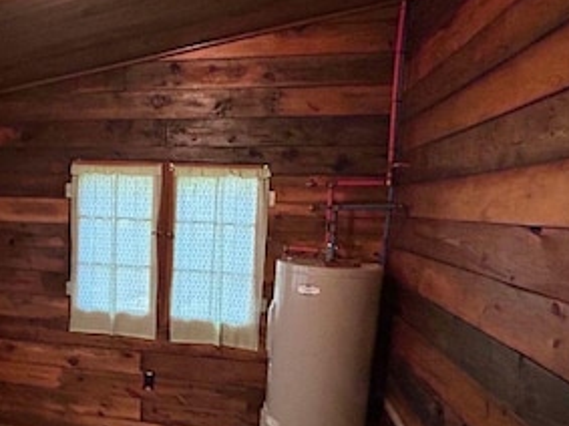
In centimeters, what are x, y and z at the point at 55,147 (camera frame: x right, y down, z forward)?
(-138, -40, 306)

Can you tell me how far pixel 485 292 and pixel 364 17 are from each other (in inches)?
74.9

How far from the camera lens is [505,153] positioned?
5.37 ft

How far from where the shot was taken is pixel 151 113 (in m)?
3.07

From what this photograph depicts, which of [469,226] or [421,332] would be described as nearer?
[469,226]

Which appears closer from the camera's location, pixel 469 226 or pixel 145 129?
pixel 469 226

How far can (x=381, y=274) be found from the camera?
2537 millimetres

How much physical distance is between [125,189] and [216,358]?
1.13 meters

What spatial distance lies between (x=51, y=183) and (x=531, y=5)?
2.48 metres

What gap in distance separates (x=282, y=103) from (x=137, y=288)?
1.31 meters

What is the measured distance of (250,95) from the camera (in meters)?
3.08

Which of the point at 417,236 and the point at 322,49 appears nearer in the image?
the point at 417,236

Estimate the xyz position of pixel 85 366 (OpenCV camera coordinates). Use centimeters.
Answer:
(-125, 96, 310)

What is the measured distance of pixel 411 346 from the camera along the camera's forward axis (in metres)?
2.31

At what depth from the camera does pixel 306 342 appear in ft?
8.09

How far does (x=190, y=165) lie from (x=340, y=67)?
3.03 feet

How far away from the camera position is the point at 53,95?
10.0ft

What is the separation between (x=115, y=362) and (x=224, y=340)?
703 mm

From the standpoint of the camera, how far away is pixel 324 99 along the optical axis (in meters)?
3.08

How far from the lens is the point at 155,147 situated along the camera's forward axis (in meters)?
3.06

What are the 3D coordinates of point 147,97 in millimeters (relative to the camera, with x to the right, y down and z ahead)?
(-799, -653, 3070)

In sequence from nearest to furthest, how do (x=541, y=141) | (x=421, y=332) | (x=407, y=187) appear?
(x=541, y=141) < (x=421, y=332) < (x=407, y=187)

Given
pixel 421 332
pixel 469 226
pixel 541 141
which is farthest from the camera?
pixel 421 332
